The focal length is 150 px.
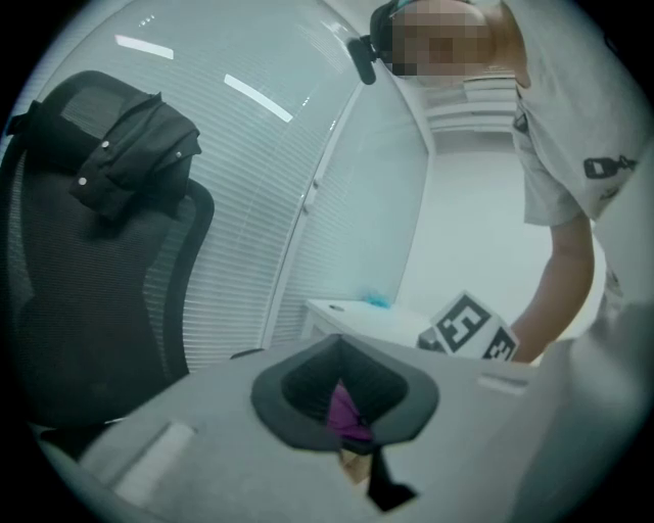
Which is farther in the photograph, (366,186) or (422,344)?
(366,186)

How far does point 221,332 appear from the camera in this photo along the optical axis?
42.8 cm

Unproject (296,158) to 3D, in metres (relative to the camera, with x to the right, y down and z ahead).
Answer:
(-0.123, -0.364, 0.492)

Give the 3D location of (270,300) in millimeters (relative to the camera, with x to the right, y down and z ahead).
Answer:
(-222, 152, 532)

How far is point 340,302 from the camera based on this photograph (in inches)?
28.36

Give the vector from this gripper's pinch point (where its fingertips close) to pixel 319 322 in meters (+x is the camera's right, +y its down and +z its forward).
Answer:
(-0.050, 0.177, 0.429)

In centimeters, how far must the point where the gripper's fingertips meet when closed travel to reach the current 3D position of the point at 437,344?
12.5

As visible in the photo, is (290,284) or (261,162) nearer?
(261,162)

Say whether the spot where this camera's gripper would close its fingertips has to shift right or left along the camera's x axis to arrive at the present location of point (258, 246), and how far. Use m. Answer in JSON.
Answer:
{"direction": "left", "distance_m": 0.247}

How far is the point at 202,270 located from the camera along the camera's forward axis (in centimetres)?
37.2

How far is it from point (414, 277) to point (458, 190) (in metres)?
1.009

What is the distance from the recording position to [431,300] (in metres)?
1.146

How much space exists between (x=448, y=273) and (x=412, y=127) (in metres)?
1.321

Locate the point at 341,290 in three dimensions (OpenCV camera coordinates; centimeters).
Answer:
(5.6, 16.3, 78.8)

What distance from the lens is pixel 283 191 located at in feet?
1.615

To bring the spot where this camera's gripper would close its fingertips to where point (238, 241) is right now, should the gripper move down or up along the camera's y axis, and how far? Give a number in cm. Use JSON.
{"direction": "up", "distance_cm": 10.8}

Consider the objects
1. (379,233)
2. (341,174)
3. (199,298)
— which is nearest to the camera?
(199,298)

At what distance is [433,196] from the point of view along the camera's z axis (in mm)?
1355

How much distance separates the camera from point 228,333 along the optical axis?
446 mm

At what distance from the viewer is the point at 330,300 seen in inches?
27.86

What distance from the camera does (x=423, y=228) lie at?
133.6cm

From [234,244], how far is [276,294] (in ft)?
0.734

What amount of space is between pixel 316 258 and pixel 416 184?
1.188m

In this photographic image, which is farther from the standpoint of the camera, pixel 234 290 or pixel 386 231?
pixel 386 231

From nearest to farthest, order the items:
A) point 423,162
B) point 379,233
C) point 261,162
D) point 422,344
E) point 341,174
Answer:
point 422,344 → point 261,162 → point 341,174 → point 379,233 → point 423,162

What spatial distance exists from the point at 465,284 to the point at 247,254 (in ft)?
4.890

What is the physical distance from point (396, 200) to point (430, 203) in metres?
0.666
